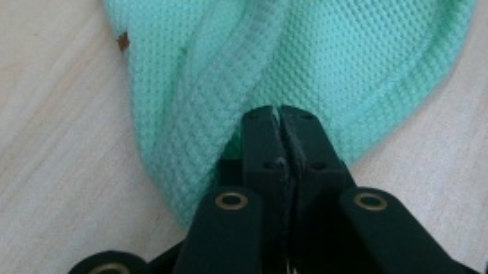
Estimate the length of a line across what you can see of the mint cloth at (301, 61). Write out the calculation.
True size ≈ 9.0 cm
Opposite edges: (128, 61), (453, 61)
Size in pixels = 453 − 128 = 325 px
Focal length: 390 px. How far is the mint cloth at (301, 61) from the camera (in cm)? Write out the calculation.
Distance from the camera = focal length × true size / size in pixels = 390 × 9.0 / 325 = 10.8 cm
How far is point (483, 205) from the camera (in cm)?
11.6
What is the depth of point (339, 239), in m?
0.069
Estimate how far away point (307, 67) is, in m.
0.106
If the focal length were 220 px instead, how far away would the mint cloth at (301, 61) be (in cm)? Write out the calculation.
Distance from the camera = focal length × true size / size in pixels = 220 × 9.0 / 325 = 6.1 cm
